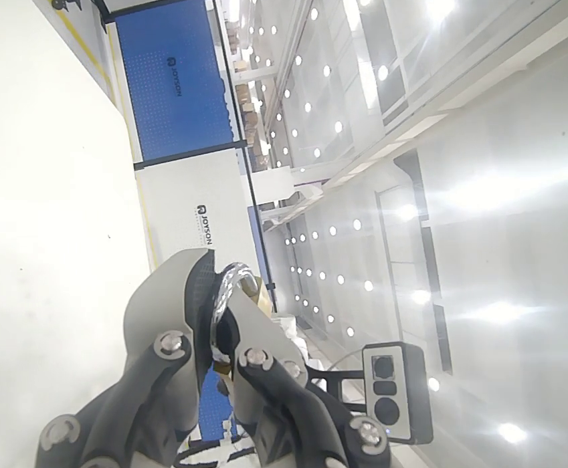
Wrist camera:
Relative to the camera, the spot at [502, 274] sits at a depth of 144 in.
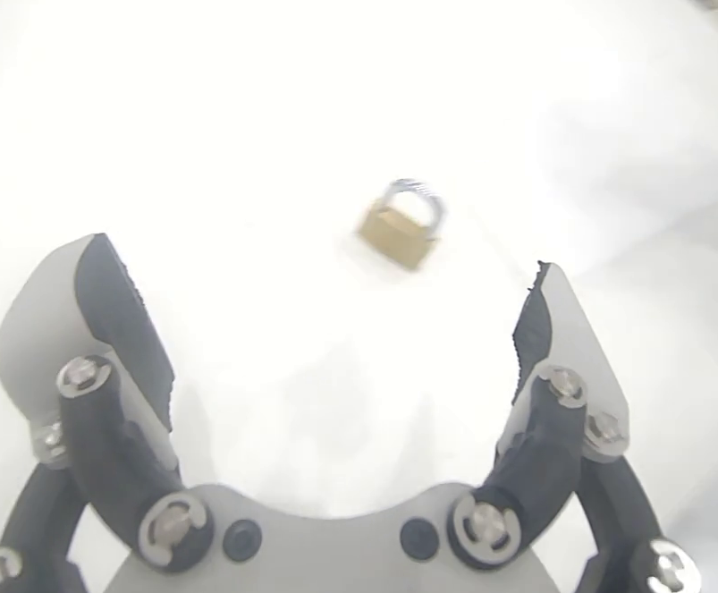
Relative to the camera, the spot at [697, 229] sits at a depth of 14 in.
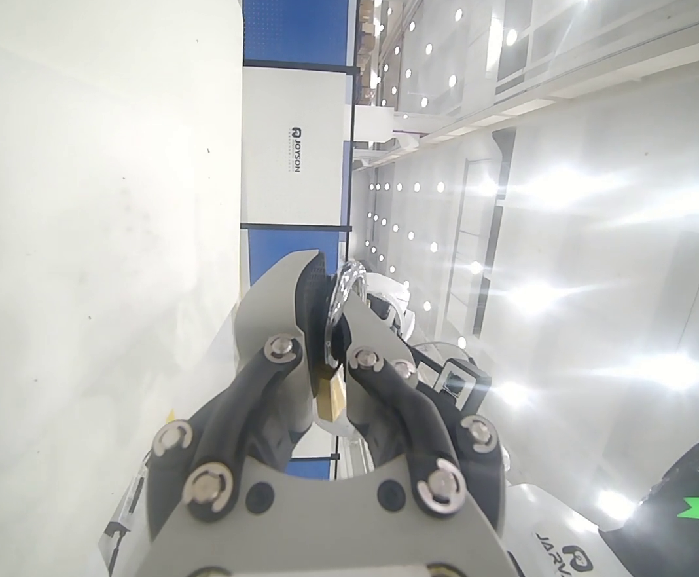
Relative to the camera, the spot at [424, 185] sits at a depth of 250 in.
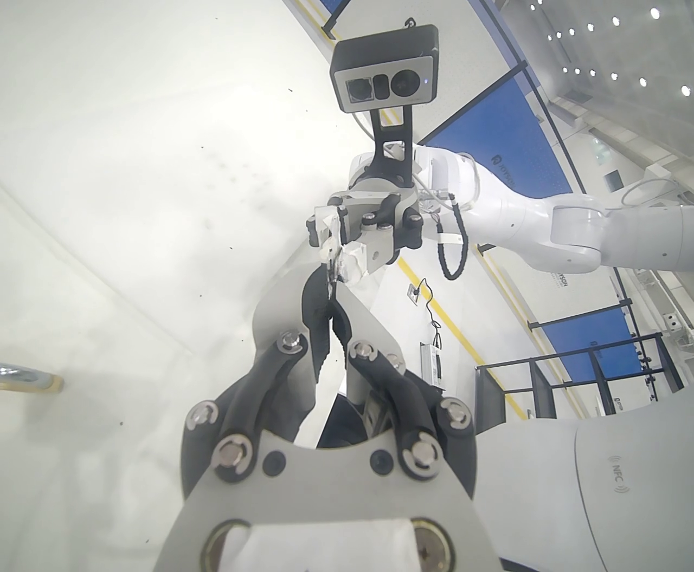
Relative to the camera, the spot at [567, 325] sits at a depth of 139 in.
